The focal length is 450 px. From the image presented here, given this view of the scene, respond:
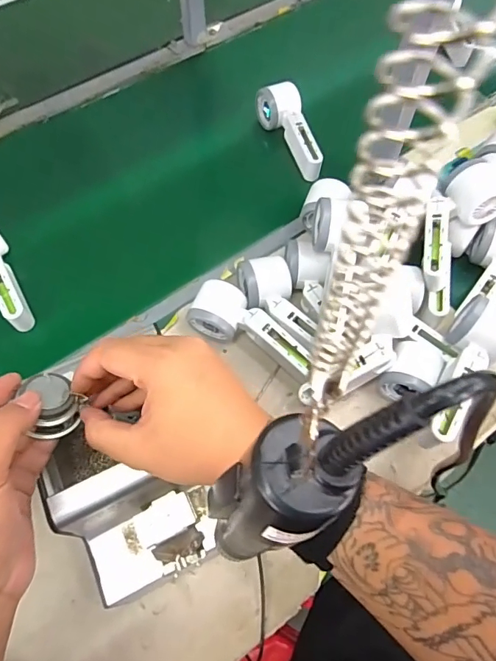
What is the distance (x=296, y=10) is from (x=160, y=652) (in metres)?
1.07

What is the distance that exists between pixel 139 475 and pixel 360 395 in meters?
0.27

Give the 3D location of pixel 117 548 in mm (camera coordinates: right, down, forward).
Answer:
(-104, 174, 360)

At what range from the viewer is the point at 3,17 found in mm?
923

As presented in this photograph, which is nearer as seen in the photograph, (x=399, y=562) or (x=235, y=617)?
(x=399, y=562)

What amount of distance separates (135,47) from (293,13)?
343mm

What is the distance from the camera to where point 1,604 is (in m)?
0.26

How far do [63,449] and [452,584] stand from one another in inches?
11.76

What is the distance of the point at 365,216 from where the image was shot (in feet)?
1.67

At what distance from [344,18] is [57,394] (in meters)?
0.93

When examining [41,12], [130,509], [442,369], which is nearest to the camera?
[130,509]

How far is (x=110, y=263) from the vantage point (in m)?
0.73

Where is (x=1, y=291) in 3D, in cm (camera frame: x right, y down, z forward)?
(-28.9, -4.5, 53.0)

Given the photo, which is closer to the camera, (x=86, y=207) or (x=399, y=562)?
(x=399, y=562)

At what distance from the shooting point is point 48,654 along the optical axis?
0.40m

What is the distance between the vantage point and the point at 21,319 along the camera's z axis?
1.741ft

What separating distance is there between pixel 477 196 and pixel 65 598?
599 mm

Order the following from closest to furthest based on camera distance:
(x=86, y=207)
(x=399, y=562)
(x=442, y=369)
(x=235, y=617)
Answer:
1. (x=399, y=562)
2. (x=235, y=617)
3. (x=442, y=369)
4. (x=86, y=207)

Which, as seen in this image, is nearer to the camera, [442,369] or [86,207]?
[442,369]

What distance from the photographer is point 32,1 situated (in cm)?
95.0

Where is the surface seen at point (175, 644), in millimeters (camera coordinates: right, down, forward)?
(-64, 279, 400)

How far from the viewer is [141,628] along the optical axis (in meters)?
0.41

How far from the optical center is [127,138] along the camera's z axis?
75.3 centimetres
